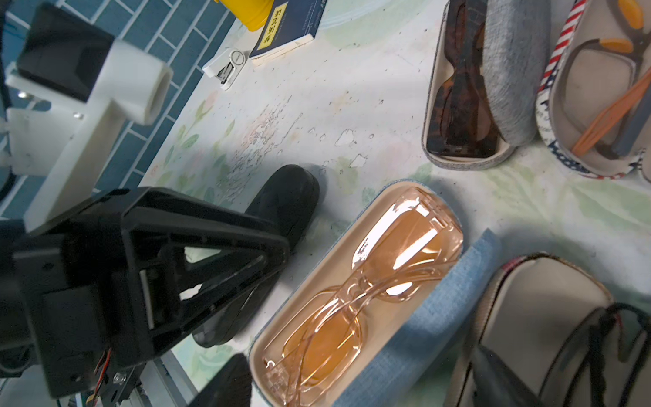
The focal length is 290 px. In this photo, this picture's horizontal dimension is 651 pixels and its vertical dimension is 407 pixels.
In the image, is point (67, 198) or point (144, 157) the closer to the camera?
point (67, 198)

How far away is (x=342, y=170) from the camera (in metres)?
0.271

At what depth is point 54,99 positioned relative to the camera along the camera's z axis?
0.137 metres

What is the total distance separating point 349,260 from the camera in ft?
0.632

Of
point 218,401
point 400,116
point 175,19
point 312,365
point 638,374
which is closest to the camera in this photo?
point 218,401

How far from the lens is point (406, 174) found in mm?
224

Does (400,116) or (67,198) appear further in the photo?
(400,116)

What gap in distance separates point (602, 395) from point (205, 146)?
0.515 meters

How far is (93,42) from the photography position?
5.36 inches

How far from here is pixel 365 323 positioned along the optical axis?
180mm

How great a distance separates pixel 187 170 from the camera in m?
0.500

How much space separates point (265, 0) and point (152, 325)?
55.1cm

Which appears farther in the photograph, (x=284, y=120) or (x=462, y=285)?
(x=284, y=120)

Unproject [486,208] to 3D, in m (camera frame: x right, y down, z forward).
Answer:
(0.102, 0.003, 0.175)

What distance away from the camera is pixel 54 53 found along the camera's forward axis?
0.133 metres

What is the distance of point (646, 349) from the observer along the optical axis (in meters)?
0.103

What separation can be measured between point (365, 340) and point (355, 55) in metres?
0.283

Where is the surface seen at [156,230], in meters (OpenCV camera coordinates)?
(-0.077, 0.011, 0.148)

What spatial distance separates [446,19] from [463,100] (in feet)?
0.294

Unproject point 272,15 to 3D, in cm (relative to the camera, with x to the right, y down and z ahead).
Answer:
(-8.9, -30.6, 51.7)

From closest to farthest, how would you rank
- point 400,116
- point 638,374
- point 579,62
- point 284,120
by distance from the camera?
1. point 638,374
2. point 579,62
3. point 400,116
4. point 284,120

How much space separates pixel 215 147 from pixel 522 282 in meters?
0.444

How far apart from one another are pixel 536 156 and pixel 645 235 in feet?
0.211
